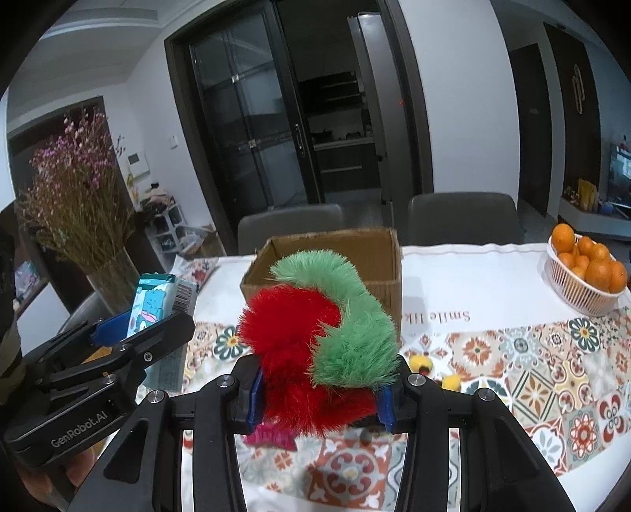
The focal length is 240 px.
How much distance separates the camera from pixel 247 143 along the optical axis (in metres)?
1.437

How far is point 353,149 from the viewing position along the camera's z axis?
9.664 ft

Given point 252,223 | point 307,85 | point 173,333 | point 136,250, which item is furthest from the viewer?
point 307,85

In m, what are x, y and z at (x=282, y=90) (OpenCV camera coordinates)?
(-0.217, -1.083, 1.148)

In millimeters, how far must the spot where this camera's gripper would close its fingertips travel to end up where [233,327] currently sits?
424

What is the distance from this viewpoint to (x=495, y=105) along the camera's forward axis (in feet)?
2.704

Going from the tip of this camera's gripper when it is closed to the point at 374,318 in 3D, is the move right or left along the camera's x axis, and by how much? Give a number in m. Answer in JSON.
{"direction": "right", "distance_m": 0.017}

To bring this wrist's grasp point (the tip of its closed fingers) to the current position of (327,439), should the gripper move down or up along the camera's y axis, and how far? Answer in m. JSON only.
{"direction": "down", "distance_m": 0.190}

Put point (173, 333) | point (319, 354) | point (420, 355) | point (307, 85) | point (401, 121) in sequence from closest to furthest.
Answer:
point (319, 354) → point (173, 333) → point (420, 355) → point (401, 121) → point (307, 85)

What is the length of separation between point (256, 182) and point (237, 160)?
0.224 m

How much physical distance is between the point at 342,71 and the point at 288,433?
361.7 cm

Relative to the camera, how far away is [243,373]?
0.083 metres

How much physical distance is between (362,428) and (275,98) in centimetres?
162.5

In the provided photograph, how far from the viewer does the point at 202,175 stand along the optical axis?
153.0 centimetres

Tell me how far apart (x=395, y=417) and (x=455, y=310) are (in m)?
0.414

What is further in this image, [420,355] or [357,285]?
[420,355]

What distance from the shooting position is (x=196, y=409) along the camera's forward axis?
0.198 feet

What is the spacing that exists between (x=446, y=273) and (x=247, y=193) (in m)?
1.553

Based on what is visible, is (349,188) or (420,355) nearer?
(420,355)

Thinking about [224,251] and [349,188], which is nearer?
[224,251]

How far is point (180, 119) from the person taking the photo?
127.3 centimetres

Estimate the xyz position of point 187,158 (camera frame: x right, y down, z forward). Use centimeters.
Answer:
(-96.4, -82.6, 146.0)

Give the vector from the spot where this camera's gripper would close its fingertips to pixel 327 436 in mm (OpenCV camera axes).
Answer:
(10, 188, 145)

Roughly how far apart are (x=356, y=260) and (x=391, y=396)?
38.2cm

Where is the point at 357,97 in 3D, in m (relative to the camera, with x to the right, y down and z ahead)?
(0.535, -2.414, 2.708)

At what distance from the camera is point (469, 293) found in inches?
16.89

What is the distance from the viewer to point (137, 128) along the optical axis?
1329 millimetres
